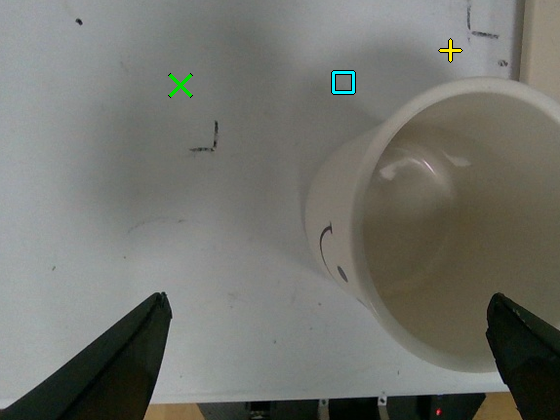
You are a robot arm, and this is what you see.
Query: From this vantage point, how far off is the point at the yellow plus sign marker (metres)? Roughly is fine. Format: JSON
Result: {"estimate_m": 0.21}
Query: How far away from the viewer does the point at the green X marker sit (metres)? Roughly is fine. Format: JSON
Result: {"estimate_m": 0.19}
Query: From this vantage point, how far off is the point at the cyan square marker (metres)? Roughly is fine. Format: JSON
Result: {"estimate_m": 0.20}
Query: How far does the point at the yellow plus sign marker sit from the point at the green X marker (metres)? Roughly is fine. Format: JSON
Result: {"estimate_m": 0.15}
